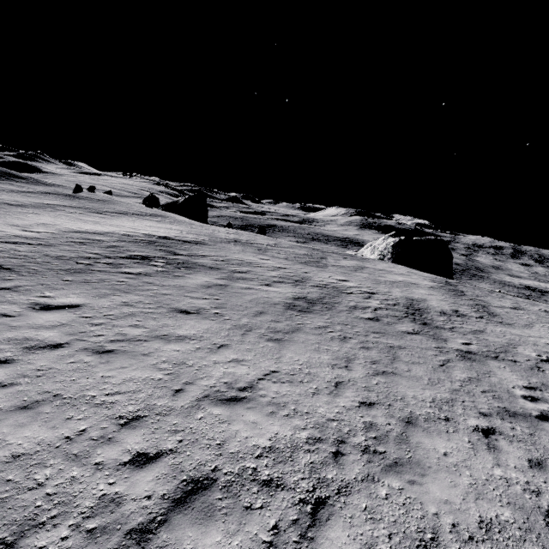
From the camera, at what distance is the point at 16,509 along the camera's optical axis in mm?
4055

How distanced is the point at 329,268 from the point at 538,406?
19.4 m

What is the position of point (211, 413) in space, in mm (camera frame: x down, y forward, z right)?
(3326, 6590, -1514)

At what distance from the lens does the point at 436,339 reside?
1434 cm

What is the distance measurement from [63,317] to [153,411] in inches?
238

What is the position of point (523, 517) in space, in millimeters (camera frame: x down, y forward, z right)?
(4752, 5363, 4869)

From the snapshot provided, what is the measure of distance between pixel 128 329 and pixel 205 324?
2.80 metres

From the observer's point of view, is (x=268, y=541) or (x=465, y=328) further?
(x=465, y=328)

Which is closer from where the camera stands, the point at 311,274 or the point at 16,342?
the point at 16,342

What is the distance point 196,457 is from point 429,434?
5.90 m

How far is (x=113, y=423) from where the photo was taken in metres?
5.82

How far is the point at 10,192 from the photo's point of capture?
4047 cm

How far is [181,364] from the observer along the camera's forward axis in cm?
830

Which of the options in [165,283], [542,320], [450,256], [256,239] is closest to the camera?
[165,283]

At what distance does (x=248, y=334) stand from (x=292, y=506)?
262 inches

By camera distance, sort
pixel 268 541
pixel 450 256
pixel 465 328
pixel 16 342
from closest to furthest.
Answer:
pixel 268 541, pixel 16 342, pixel 465 328, pixel 450 256

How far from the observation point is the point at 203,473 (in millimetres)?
5098

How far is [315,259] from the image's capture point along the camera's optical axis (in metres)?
31.7

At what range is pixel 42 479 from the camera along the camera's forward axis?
14.8 feet

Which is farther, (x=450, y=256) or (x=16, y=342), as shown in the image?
(x=450, y=256)

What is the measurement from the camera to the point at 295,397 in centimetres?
771

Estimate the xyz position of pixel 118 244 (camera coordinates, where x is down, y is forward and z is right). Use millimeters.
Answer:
(-2357, 21859, -12398)

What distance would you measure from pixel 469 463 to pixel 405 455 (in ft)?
5.25
